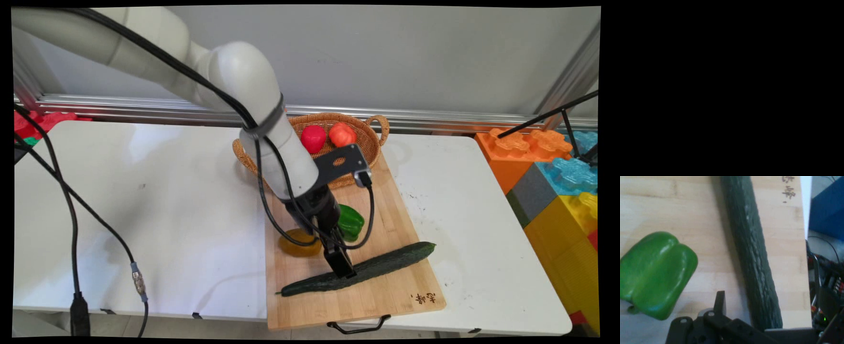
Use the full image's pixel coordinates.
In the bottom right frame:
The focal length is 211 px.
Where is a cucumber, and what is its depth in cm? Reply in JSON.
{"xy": [754, 253], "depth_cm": 24.2}
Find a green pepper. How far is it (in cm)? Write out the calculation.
Location: (657, 277)
Edge pixels: (631, 312), (674, 236)
Size in pixels = sqrt((674 - 631)^2 + (312 - 236)^2) = 87 px
True size: about 8.7 cm
Distance from the camera = focal length * true size / size in pixels = 211 * 8.7 / 87 = 21.1 cm
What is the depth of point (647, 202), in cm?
26.0
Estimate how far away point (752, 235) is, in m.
0.24
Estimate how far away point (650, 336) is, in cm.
23.5
